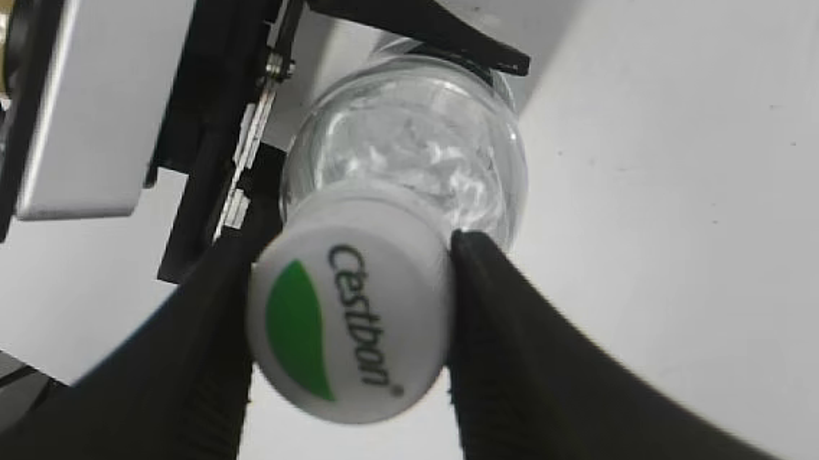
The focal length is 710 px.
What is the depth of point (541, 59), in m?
0.255
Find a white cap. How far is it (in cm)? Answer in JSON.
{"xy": [349, 323], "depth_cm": 9.8}
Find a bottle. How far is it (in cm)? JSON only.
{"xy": [407, 155], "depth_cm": 14.9}
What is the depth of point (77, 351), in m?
0.332
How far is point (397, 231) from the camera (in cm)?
10.0
